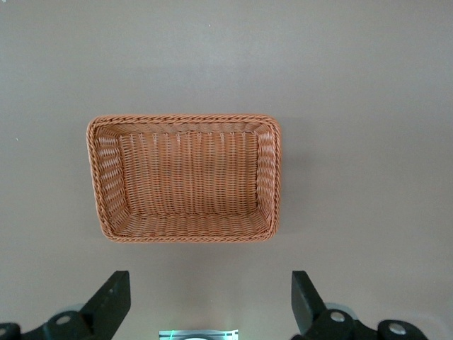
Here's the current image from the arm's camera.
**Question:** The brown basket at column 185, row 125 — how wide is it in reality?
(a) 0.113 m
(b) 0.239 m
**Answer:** b

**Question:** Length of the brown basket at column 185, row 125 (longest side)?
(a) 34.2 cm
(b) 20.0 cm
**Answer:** a

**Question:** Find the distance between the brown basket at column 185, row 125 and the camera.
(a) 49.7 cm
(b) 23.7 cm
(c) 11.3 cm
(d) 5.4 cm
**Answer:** a

